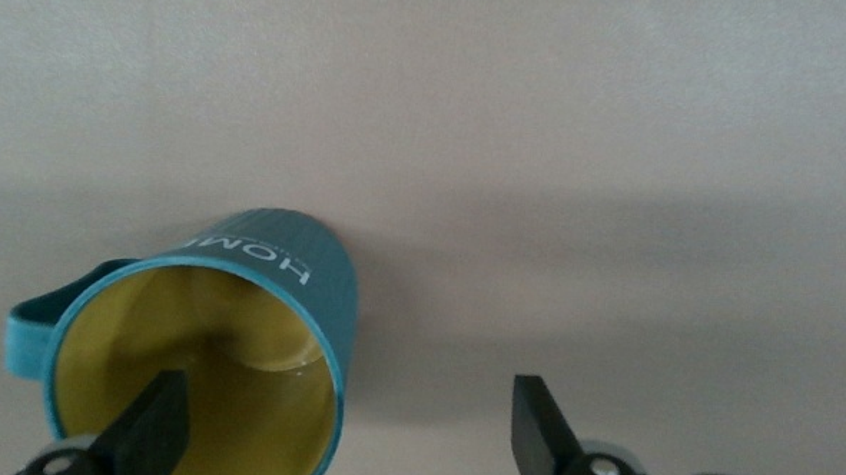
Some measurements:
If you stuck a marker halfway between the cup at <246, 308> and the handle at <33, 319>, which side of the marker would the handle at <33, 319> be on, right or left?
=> Left
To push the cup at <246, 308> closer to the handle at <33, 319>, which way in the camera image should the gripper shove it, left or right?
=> Left
